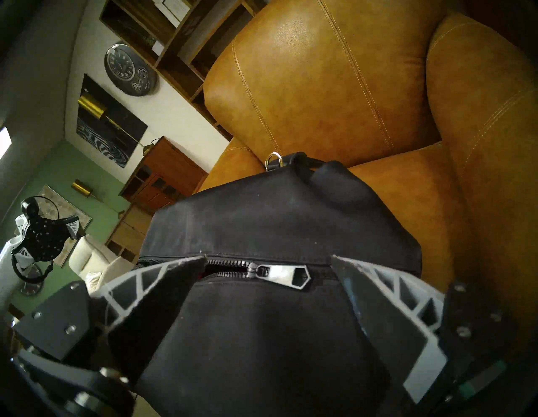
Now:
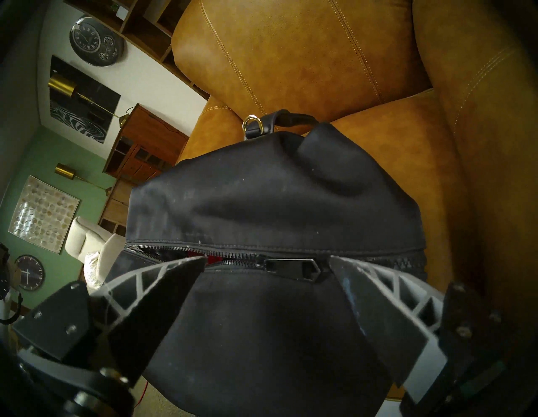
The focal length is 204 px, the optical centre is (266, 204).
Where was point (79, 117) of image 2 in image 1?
[104, 139]
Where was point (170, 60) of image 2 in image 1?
[199, 100]
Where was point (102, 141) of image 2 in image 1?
[123, 166]
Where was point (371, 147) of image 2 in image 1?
[381, 194]
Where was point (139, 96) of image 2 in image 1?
[165, 129]
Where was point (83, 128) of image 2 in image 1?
[106, 150]
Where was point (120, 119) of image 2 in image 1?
[144, 148]
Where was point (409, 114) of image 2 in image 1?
[418, 165]
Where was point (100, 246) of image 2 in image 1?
[103, 266]
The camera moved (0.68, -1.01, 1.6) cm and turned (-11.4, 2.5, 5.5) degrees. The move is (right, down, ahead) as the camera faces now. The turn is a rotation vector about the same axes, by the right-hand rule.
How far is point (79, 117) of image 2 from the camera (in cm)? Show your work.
In image 1: (104, 139)
Lens distortion: too large to triangulate
Estimated depth ≈ 245.6 cm
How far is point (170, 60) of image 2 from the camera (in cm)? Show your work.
In image 1: (199, 100)
Lens distortion: too large to triangulate
Estimated depth ≈ 138.2 cm
